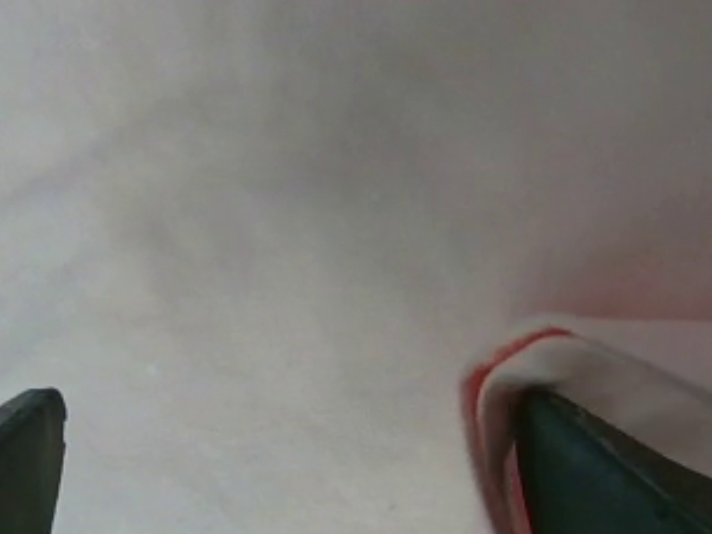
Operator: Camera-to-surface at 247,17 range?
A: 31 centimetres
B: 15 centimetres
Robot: B
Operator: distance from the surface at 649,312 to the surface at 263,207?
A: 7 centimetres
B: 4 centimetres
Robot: A
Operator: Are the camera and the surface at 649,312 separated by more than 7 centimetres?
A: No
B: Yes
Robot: B
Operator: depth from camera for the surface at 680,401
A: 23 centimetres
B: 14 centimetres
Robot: B
